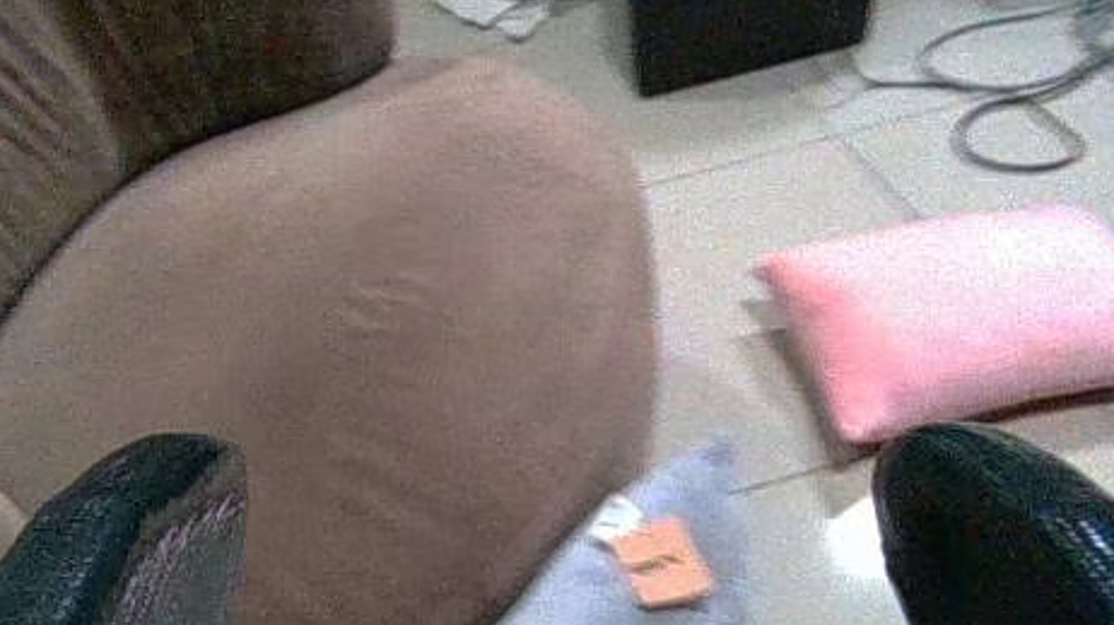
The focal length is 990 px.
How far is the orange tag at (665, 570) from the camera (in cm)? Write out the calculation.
Real size ≈ 4.6 cm
Edges: (644, 527), (683, 605)
Size in the image = sqrt((683 - 644)^2 + (605 - 527)^2) = 87 px
Depth = focal length * real size / size in the image = 990 * 4.6 / 87 = 52.3 cm
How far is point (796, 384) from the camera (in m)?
1.07
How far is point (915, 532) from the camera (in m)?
0.10
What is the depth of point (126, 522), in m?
0.07
